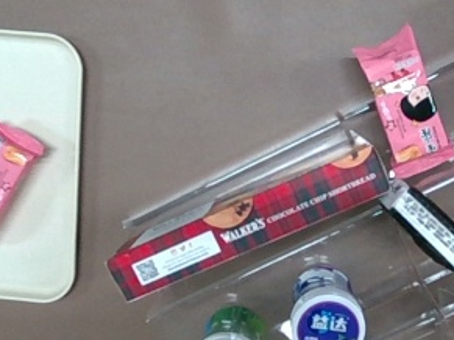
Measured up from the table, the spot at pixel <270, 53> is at 0 mm.
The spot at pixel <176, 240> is 110 mm above the table.
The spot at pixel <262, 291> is 30 mm above the table.
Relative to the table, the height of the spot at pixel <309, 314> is 168 mm.
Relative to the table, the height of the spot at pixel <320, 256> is 17 mm.
